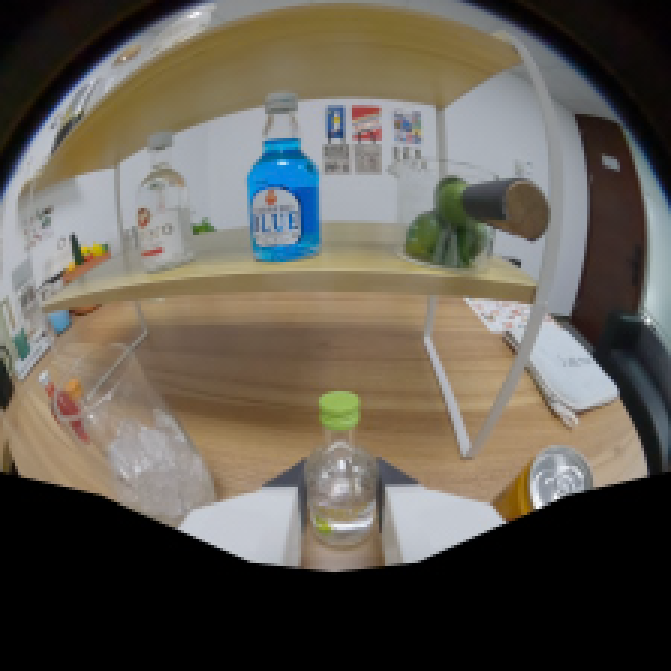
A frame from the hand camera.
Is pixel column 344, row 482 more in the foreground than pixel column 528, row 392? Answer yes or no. Yes
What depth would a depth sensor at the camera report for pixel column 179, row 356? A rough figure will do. Roughly 13 in
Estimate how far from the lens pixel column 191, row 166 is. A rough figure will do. Roughly 54 in
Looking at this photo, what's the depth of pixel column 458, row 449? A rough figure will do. Roughly 8 in
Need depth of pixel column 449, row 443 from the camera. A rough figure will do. Roughly 8 in
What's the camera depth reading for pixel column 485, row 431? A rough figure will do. Roughly 7 in
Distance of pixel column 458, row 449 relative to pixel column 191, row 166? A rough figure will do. Roughly 82 in
